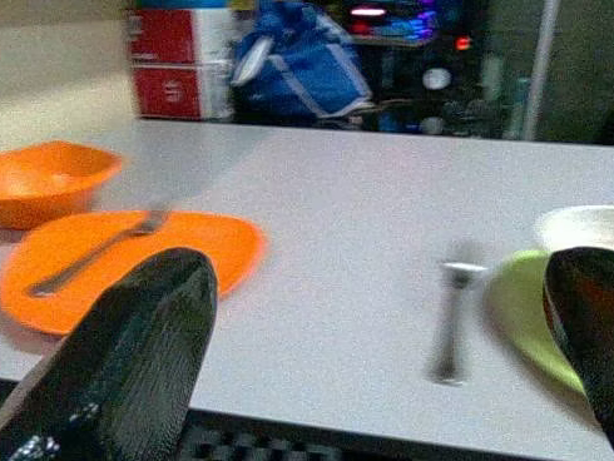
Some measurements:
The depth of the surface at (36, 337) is 0.372 m.
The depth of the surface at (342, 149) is 0.814 m.
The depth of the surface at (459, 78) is 1.100 m.
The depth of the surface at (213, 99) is 1.007 m.
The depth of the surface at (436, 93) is 1.116 m.
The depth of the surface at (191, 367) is 0.089 m.
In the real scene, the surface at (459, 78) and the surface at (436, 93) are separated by 0.058 m, point to point.
